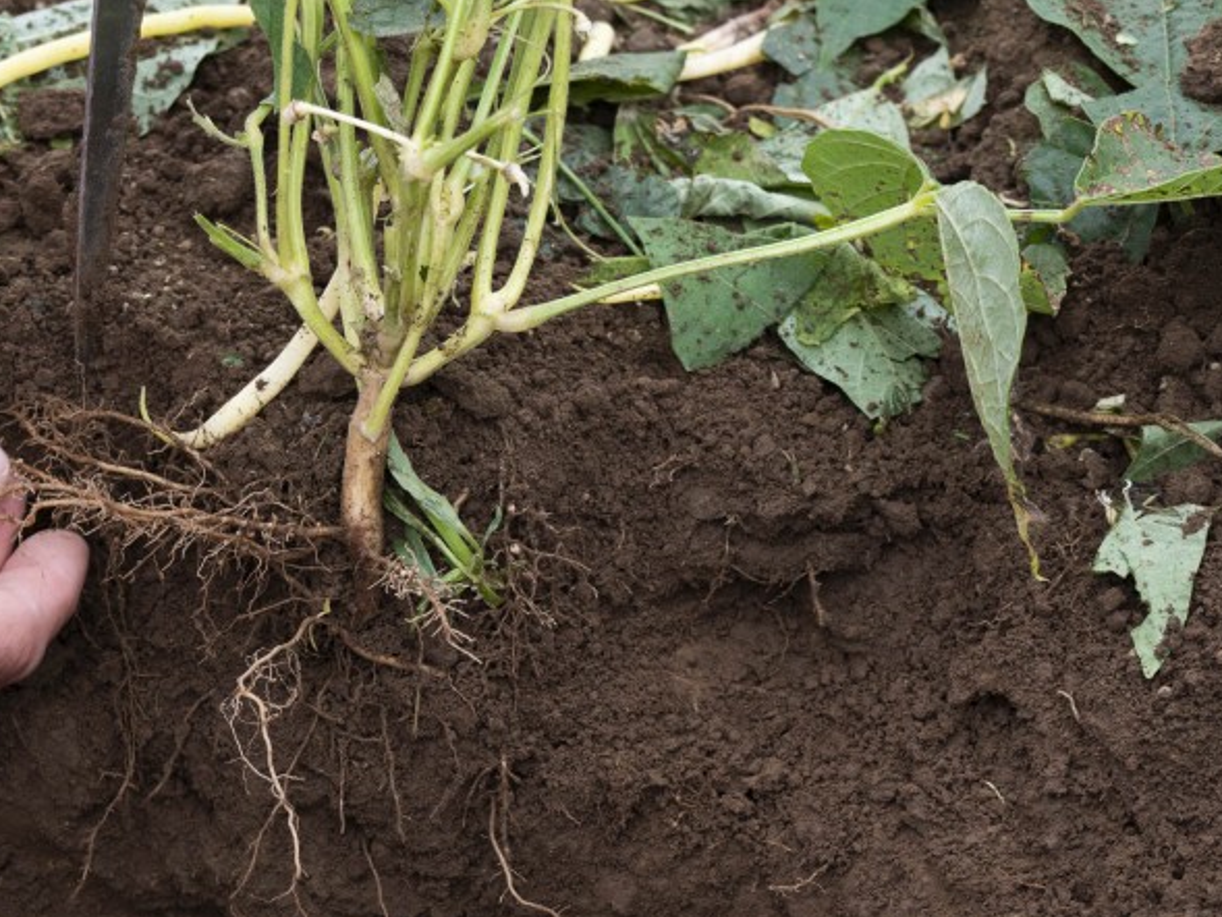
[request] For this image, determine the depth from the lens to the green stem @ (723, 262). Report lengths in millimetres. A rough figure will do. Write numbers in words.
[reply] five hundred thirty-six millimetres
